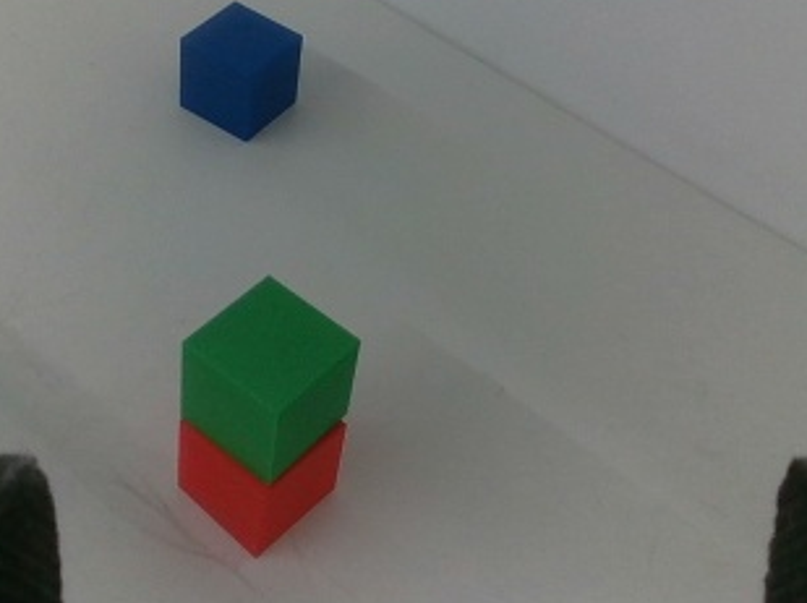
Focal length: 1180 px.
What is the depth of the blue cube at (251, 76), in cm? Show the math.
True size ≈ 8.1 cm
Endpoints: (181, 37), (295, 101)
Apparent size = √((295 − 181)² + (101 − 37)²) = 131 px
Distance from the camera = focal length × true size ÷ apparent size = 1180 × 8.1 ÷ 131 = 73.0 cm
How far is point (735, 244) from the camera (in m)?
0.70
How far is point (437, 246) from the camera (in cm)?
66.4
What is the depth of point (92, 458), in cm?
54.3
